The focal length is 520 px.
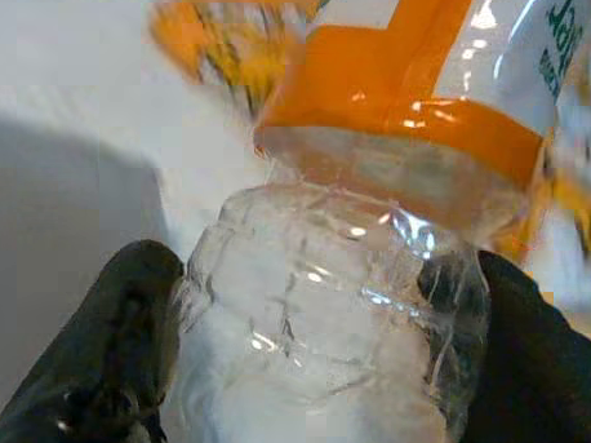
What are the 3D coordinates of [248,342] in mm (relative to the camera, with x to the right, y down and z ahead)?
(-7, 17, 74)

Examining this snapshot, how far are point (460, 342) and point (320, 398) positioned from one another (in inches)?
0.83

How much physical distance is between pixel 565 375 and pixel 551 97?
0.04m

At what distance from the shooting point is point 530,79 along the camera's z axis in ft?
0.24

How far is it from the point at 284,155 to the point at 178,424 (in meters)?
0.04

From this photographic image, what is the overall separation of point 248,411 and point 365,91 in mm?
46

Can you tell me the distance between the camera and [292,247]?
7.5cm

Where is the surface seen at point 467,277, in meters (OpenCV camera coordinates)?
(0.024, 0.008, 0.075)

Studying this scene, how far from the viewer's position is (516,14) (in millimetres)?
70

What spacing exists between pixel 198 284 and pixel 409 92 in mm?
41

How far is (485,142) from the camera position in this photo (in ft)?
0.23

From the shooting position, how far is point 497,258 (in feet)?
0.27

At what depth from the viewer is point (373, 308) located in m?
0.07

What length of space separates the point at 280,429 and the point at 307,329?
1.4cm

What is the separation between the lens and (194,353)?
0.252ft

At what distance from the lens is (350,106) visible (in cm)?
7.1

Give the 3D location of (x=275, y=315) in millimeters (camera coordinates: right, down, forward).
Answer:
(-3, 13, 74)

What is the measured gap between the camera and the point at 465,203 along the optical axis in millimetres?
75
